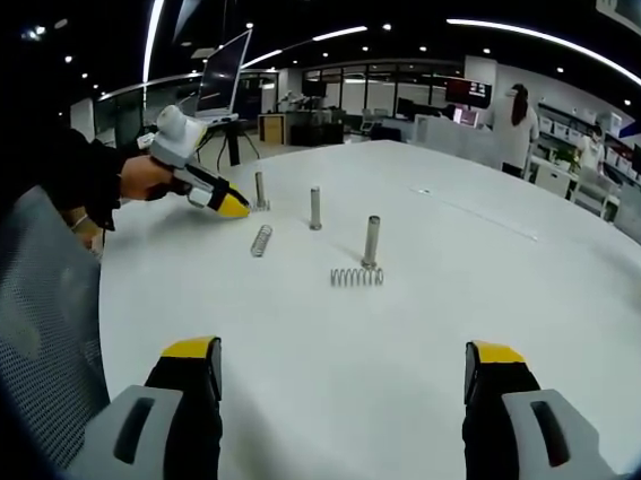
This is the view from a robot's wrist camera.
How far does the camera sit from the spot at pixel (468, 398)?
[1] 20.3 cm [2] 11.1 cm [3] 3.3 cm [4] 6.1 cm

[4] 6.1 cm

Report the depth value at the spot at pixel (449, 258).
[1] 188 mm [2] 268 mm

[2] 268 mm

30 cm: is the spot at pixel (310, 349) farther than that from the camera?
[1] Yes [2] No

[2] No

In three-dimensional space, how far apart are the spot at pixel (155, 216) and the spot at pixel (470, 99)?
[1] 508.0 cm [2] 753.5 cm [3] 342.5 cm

[3] 342.5 cm

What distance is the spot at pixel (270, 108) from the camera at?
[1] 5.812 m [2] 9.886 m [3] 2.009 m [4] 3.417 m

[1] 5.812 m

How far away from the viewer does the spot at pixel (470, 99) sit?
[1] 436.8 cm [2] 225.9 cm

[2] 225.9 cm

